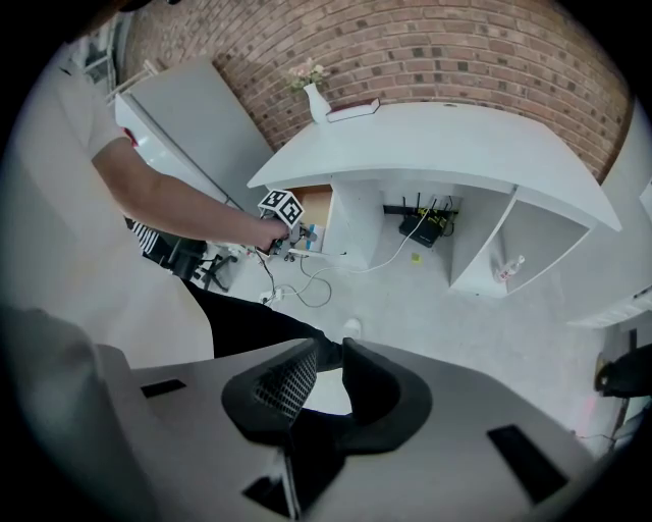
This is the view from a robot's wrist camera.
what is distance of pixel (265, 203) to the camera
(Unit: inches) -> 14.0 in.
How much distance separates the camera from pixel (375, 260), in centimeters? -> 106.6 cm.
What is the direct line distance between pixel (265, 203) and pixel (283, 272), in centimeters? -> 109.8 cm.
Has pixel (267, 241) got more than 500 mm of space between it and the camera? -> No.
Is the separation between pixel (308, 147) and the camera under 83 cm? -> Yes.
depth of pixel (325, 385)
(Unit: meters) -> 0.877 m.
